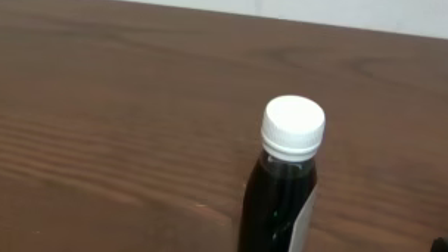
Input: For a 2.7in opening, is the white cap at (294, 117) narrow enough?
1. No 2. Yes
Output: 2
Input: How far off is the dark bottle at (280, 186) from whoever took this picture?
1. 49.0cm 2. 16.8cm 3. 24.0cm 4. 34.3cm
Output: 3
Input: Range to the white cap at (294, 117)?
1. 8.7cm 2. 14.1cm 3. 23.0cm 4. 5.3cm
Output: 3
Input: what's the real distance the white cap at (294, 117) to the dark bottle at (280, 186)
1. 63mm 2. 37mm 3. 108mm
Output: 2
